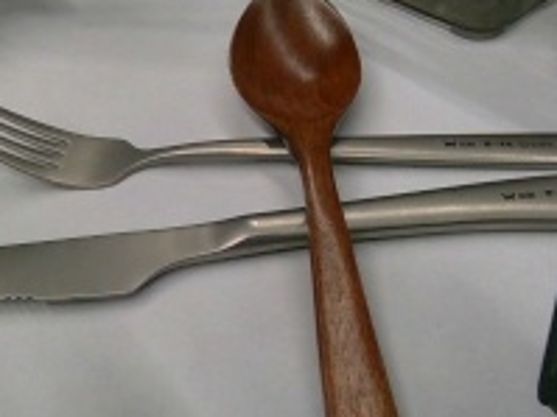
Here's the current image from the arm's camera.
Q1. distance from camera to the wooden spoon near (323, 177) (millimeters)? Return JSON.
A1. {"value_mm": 168}

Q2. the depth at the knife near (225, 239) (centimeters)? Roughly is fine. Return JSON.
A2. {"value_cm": 16}

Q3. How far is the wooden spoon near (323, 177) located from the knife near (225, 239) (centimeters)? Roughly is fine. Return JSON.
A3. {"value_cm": 3}

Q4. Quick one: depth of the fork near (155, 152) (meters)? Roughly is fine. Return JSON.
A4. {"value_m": 0.19}

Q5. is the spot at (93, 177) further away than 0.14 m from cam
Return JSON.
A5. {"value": true}

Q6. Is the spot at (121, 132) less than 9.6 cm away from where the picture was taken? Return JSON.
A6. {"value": false}

